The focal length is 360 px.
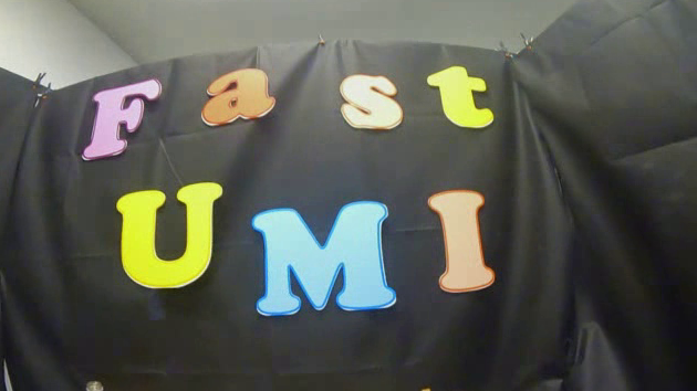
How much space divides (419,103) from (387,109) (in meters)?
0.126

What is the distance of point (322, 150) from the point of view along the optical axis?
42.94 inches

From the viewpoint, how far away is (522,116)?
1199 mm

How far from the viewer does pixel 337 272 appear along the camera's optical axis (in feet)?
3.089

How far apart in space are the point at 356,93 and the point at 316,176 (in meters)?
0.394

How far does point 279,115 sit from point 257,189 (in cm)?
30.8

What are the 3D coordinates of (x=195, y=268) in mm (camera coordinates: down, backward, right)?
(220, -900, -424)

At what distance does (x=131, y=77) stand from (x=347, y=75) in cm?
85.7

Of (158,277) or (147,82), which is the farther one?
(147,82)

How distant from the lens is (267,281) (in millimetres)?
910

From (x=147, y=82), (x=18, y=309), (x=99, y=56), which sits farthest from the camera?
(x=99, y=56)

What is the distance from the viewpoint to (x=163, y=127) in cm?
108.2

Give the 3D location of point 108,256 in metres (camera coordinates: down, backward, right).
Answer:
(0.179, -0.886, -0.722)

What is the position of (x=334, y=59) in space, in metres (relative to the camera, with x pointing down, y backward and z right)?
(-0.600, -1.272, -0.038)

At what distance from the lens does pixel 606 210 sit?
31.38 inches

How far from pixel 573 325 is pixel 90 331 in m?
1.498

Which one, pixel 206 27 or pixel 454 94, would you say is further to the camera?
pixel 206 27

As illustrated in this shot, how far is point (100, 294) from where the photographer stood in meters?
0.841

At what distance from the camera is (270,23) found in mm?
2683

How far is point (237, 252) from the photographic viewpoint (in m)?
0.940

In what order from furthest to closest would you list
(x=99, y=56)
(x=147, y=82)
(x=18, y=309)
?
(x=99, y=56) > (x=147, y=82) > (x=18, y=309)

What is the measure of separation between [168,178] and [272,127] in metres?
0.374

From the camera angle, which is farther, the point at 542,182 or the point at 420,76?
the point at 420,76
